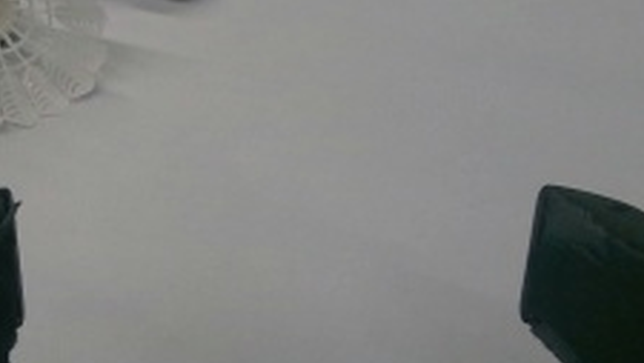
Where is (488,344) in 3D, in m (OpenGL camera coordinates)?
(0.036, -0.037, -0.148)

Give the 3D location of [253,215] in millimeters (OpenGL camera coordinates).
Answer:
(-20, -10, -173)

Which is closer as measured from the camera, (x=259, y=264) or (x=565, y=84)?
(x=259, y=264)

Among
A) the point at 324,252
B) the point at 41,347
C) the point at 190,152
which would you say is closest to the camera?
the point at 41,347

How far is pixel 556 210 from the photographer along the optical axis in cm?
9.0

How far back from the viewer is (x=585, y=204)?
0.089 meters

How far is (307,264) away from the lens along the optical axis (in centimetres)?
16.2

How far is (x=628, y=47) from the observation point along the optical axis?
22.9 centimetres

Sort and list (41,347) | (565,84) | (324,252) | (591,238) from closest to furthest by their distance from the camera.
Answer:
(591,238), (41,347), (324,252), (565,84)

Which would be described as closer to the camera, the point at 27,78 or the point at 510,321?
the point at 510,321

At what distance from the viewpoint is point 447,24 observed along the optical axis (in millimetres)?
241

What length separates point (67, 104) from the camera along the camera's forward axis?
0.675 ft

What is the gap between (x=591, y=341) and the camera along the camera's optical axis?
8.7cm

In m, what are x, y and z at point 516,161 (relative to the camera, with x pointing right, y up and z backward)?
(0.054, 0.006, -0.190)

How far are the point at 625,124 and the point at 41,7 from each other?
184 mm

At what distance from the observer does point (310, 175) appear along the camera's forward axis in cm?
18.5

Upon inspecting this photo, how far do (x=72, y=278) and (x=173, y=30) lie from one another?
4.70 inches

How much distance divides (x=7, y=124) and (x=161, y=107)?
54 mm

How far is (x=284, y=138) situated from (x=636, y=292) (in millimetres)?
129

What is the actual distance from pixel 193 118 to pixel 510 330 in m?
0.113

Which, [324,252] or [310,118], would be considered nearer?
[324,252]

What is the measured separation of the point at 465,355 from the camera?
146 mm
